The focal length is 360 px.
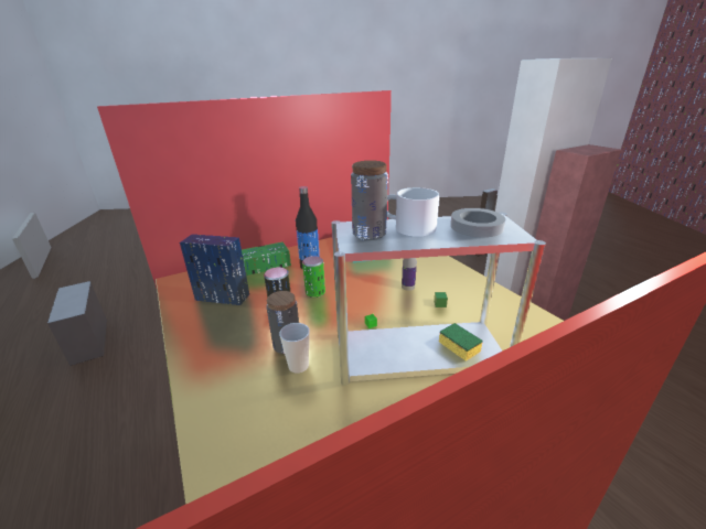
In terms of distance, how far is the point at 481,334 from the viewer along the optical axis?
97.0cm

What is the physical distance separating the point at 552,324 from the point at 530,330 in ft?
0.247

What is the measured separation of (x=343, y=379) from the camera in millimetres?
839

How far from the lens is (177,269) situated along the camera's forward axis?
1373mm

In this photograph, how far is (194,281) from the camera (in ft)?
3.738

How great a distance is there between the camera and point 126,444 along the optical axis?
1.609 m

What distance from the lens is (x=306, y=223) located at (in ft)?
4.099

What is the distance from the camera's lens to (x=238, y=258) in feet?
3.644

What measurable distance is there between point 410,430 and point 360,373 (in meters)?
0.473

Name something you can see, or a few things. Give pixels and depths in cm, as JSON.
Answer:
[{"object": "bottle", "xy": [408, 273], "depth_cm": 117.3}, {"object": "box", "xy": [266, 258], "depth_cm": 131.8}, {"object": "mug", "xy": [415, 212], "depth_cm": 73.7}]

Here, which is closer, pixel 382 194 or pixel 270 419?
pixel 382 194

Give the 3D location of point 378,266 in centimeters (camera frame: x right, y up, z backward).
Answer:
(9.7, -0.6, -135.6)

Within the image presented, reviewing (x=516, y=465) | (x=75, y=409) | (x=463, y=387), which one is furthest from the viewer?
(x=75, y=409)

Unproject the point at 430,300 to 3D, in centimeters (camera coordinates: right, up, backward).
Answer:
(24.6, -11.3, -115.0)

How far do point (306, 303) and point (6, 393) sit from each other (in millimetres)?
1885

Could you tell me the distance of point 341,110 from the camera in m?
1.430

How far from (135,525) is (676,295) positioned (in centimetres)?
176.5

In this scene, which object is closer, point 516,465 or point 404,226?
point 516,465
